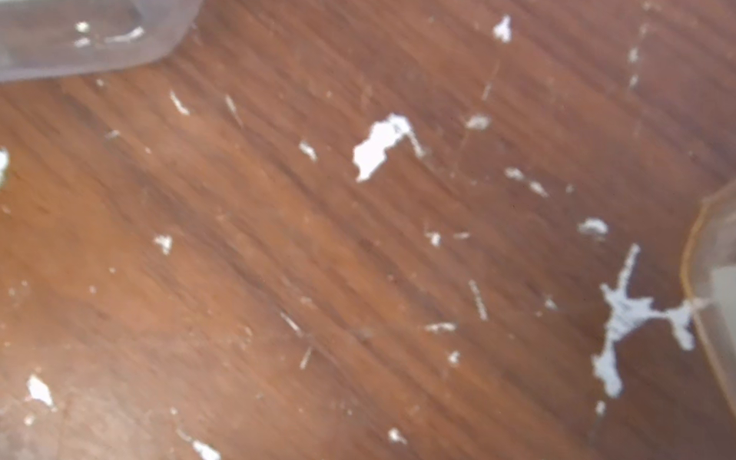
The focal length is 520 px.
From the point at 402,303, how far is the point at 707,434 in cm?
6.5

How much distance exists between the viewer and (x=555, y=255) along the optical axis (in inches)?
4.68

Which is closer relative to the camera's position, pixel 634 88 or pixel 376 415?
pixel 376 415

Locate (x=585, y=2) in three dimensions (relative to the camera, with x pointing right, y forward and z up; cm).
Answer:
(4.4, 13.3, 4.4)

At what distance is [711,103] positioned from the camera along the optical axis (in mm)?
132

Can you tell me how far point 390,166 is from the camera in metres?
0.118

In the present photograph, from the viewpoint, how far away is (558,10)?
13.2 cm

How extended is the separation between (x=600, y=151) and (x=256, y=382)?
3.37 inches

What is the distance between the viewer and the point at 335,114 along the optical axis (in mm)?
118

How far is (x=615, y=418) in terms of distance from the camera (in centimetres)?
11.2

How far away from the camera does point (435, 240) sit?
0.115 m

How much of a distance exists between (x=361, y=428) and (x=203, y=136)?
6.7cm

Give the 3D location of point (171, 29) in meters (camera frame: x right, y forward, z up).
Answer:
(-0.042, 0.110, 0.039)

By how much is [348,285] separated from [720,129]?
84 mm

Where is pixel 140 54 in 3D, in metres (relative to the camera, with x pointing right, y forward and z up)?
(-0.049, 0.110, 0.035)

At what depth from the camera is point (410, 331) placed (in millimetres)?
110

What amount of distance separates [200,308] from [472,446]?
6.2cm

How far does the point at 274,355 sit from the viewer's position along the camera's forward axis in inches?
4.09

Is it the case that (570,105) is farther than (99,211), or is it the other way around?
(570,105)

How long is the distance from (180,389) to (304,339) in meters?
0.028
